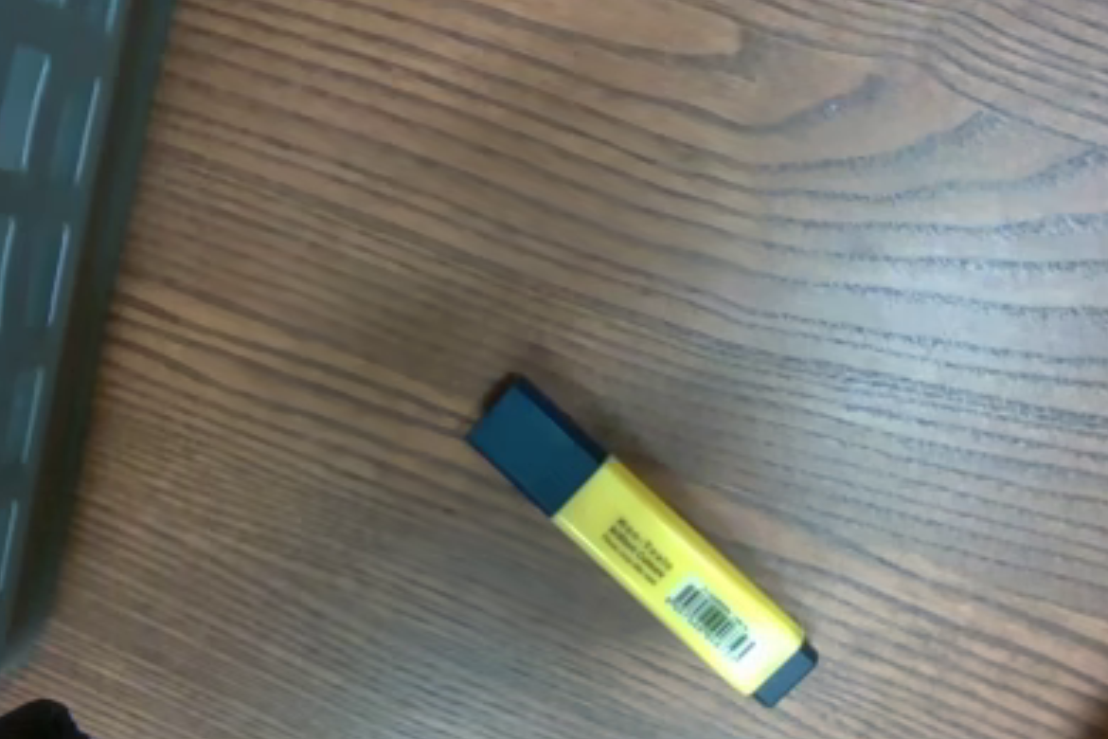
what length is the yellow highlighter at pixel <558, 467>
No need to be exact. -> ~11 cm
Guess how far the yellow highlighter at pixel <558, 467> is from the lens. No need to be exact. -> ~25 cm
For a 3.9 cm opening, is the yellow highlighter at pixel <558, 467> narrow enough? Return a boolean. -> true
